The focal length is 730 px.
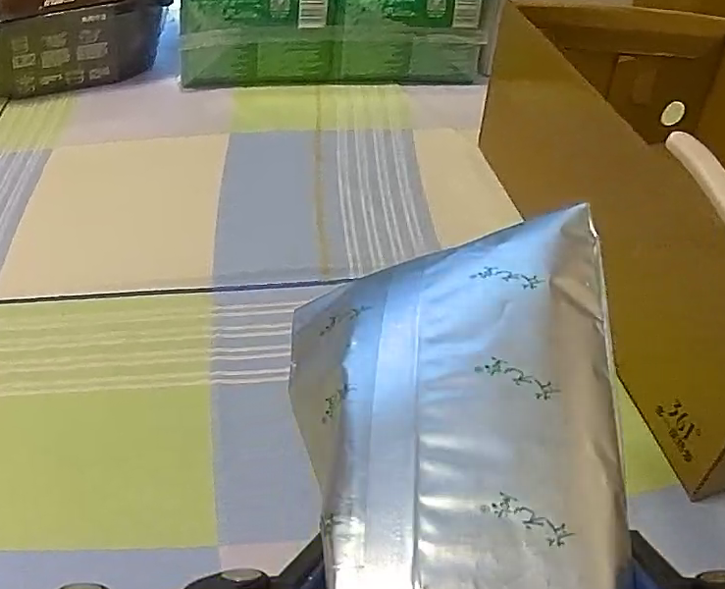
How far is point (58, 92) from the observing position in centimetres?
60.8

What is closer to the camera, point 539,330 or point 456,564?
point 456,564

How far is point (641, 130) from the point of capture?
0.587 m

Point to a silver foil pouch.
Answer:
[470, 448]

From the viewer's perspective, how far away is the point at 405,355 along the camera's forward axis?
14.2cm

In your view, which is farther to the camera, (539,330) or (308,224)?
(308,224)

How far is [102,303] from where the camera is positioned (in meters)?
0.426

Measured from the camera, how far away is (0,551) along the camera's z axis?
30.2 centimetres

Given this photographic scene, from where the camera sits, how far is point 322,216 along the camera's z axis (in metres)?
0.495

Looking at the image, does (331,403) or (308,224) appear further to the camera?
(308,224)

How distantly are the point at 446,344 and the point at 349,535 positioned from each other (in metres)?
0.045

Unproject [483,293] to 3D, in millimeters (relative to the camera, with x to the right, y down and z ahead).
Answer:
(25, 0, 154)

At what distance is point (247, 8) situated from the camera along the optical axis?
57.0 cm

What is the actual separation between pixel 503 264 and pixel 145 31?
0.543 metres

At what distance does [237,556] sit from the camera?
0.312 m

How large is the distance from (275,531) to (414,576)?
227 millimetres

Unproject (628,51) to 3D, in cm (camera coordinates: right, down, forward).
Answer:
(20.0, -19.5, 52.6)

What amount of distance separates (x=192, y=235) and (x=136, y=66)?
0.791ft
